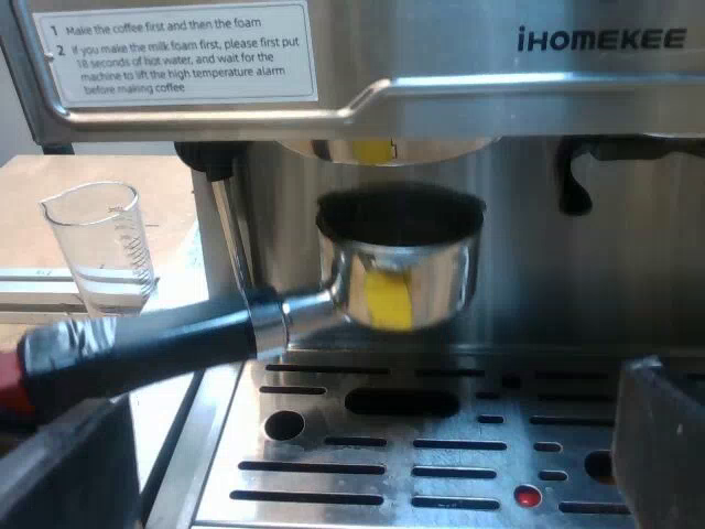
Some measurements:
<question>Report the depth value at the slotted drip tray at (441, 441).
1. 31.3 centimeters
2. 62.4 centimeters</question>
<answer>1</answer>
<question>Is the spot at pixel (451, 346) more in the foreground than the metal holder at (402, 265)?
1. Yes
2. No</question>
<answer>2</answer>
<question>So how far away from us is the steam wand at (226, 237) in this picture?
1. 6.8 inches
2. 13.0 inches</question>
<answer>2</answer>
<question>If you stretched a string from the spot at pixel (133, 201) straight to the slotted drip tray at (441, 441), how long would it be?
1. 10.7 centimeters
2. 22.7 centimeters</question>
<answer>2</answer>
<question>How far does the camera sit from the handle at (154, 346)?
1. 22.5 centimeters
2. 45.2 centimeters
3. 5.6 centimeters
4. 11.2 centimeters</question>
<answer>1</answer>
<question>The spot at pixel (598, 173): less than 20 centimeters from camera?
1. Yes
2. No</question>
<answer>2</answer>
